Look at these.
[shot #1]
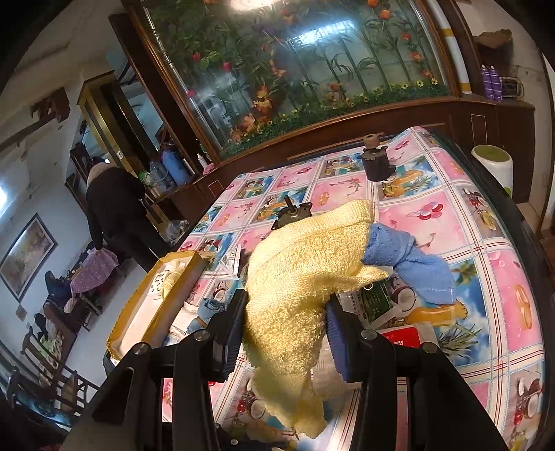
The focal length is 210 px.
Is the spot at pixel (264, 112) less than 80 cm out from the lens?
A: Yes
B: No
B: No
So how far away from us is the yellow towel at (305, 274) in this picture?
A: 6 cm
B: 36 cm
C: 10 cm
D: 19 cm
C: 10 cm
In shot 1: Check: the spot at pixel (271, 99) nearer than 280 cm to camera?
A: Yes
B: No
A: Yes
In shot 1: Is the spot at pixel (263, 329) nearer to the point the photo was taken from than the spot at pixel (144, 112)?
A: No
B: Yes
B: Yes
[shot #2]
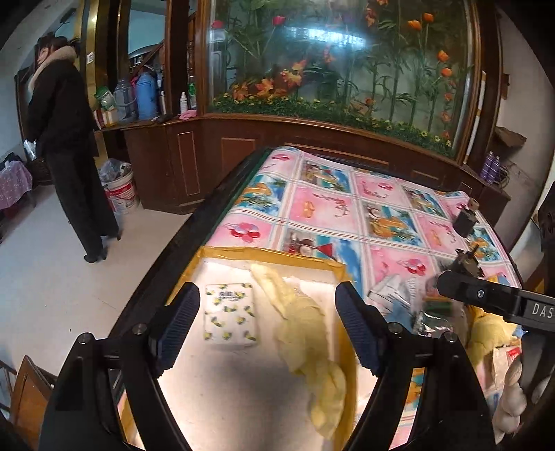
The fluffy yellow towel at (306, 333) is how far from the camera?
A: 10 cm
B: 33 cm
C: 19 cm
C: 19 cm
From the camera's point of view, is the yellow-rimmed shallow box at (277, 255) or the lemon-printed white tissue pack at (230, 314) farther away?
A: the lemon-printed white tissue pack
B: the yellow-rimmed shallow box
B: the yellow-rimmed shallow box
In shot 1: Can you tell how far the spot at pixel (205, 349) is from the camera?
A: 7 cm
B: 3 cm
A: 7 cm
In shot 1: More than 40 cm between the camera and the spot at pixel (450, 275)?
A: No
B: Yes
A: No
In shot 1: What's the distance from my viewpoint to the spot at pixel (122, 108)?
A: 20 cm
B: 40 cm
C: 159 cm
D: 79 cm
C: 159 cm
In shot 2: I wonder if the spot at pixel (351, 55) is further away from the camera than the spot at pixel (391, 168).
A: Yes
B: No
B: No
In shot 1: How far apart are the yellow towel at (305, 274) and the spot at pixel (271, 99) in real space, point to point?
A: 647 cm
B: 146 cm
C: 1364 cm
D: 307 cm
B: 146 cm
